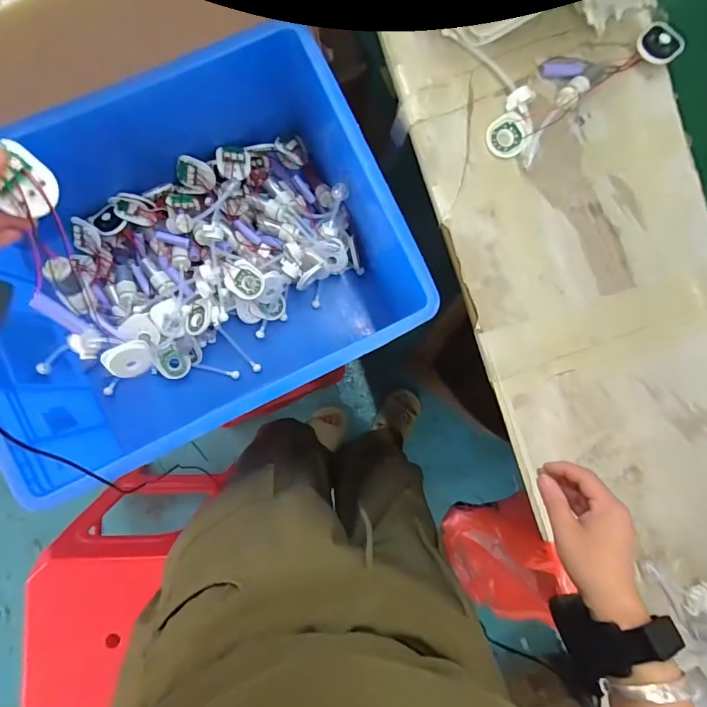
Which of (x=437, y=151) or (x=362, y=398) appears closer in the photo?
(x=437, y=151)

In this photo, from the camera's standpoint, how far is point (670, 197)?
54.3cm

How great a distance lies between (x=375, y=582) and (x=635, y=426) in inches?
16.45

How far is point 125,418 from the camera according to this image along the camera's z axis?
27.95 inches

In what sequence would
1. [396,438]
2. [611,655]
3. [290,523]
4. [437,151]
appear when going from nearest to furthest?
[611,655] → [290,523] → [437,151] → [396,438]

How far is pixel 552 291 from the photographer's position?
1.812 ft

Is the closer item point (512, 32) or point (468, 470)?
point (512, 32)

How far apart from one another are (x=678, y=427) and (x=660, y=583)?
19.6cm

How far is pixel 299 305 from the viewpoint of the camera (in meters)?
0.73

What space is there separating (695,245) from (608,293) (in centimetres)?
12.7

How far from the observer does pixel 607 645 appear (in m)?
0.33

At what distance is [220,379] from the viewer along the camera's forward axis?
2.440ft

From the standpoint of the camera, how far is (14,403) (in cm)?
52.2

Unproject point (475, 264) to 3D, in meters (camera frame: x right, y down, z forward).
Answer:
(0.151, -0.110, 0.536)

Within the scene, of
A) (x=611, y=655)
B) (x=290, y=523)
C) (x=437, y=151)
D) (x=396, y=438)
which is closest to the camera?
(x=611, y=655)

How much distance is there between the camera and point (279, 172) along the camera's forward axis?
2.373ft

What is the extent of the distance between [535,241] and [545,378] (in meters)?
0.18

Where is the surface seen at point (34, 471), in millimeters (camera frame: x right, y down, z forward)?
(-363, 134, 492)

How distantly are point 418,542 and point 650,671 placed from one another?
0.26 m

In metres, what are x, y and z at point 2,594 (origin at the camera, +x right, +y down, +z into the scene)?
(-0.952, 0.654, 1.175)

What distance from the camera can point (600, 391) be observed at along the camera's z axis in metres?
0.55

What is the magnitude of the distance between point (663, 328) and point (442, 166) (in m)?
0.35

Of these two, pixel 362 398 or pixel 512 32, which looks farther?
pixel 362 398
